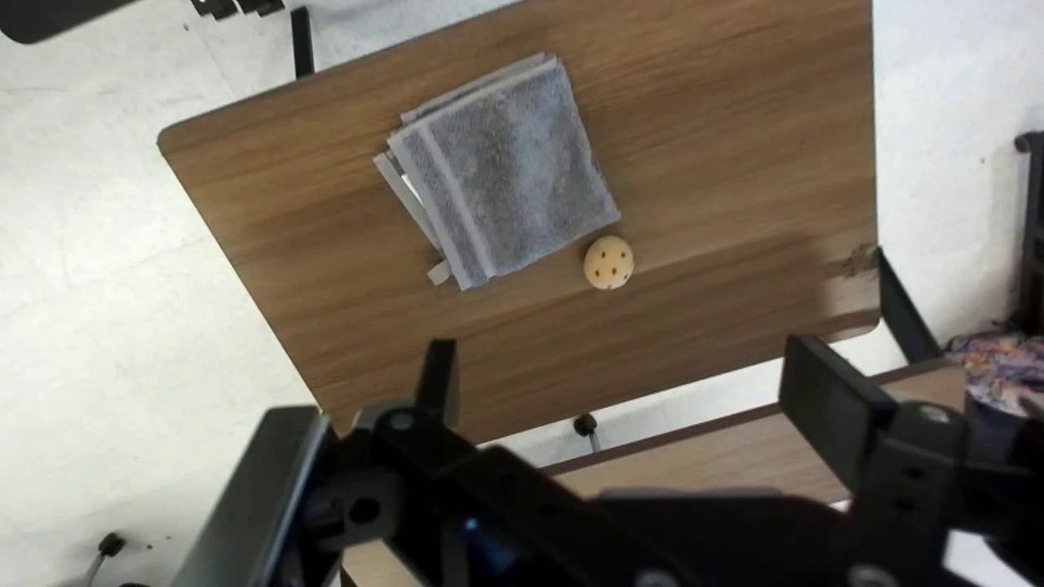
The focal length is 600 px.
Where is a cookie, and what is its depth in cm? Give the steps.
Pixel: (608, 262)
Edges: (605, 235), (611, 289)
Span in the image = √((611 - 605)² + (289 - 235)²) = 54 px
True span ≈ 5.4 cm
Depth = focal length · true span / span in the image = 600 · 5.4 / 54 = 60.0 cm
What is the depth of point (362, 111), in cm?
52.7
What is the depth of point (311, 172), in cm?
55.1
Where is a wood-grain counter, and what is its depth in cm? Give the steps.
Pixel: (718, 162)
Edges: (251, 294), (873, 115)
Span in the image = √((873 - 251)² + (294 - 115)²) = 647 px
True span ≈ 62.4 cm
Depth = focal length · true span / span in the image = 600 · 62.4 / 647 = 57.9 cm
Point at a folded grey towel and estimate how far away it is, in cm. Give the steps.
Pixel: (514, 172)
Edges: (464, 86), (540, 259)
Span in the image = √((540 - 464)² + (259 - 86)²) = 189 px
True span ≈ 17.5 cm
Depth = focal length · true span / span in the image = 600 · 17.5 / 189 = 55.6 cm
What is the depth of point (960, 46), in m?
1.266
